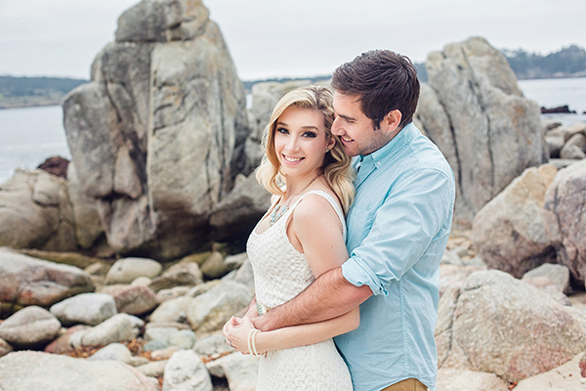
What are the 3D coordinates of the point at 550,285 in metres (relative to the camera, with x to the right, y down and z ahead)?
(3.01, 1.05, 5.89)

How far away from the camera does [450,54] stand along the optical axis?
14703 mm

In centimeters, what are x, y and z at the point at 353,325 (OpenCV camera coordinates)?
(29, 62, 240)

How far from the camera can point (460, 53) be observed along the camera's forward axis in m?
14.5

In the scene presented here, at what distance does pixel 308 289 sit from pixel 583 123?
21.7 metres

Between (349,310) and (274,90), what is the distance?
14617 mm

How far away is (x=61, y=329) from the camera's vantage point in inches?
307

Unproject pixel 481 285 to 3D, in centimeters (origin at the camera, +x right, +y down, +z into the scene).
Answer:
(166, 80, 445)

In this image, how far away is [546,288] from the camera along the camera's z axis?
584 cm

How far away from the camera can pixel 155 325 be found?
8094 mm

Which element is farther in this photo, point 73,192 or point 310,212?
point 73,192

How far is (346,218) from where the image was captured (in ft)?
8.52

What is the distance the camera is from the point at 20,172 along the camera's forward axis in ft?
48.1

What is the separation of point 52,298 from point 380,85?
319 inches

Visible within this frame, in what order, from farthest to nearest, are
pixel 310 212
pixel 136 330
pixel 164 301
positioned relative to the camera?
pixel 164 301, pixel 136 330, pixel 310 212

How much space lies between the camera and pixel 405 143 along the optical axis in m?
2.51

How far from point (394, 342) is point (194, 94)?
34.6 feet

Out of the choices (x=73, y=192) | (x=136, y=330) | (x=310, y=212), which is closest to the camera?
(x=310, y=212)

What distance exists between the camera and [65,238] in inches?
549

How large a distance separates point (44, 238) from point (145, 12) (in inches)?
258

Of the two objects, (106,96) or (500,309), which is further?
(106,96)

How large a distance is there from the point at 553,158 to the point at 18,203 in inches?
630
